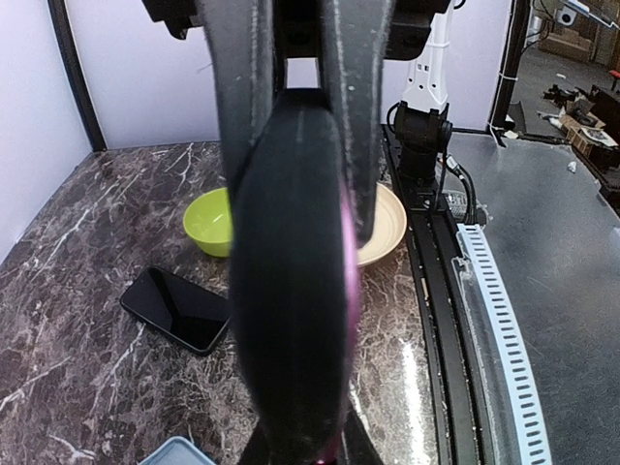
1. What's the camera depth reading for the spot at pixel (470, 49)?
57.2 cm
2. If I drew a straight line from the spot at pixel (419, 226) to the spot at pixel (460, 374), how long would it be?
22.9 cm
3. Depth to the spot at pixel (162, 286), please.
39.8 cm
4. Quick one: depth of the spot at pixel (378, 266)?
42.1 cm
